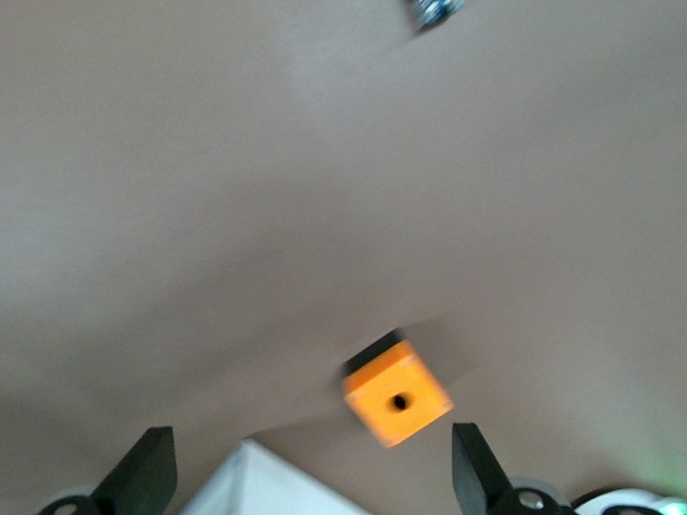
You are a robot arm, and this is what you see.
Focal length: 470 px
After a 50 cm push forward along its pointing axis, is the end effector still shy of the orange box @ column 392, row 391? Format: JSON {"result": false}
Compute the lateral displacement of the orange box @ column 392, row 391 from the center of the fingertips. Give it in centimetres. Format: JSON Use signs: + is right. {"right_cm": 6.0}
